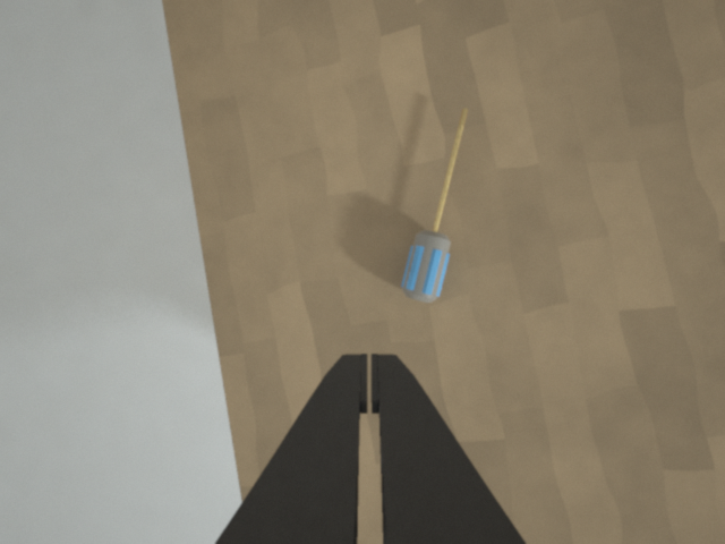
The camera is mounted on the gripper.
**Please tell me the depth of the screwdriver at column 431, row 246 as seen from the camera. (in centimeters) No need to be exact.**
It's roughly 18 centimeters from the lens.

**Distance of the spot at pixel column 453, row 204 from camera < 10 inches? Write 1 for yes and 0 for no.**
1

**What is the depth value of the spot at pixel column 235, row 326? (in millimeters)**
227 millimeters, roughly.

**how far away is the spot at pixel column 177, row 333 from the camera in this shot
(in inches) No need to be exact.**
42 inches or so.

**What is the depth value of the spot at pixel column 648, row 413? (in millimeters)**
Looks like 182 millimeters.

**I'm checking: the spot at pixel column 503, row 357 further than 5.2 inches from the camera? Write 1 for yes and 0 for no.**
1

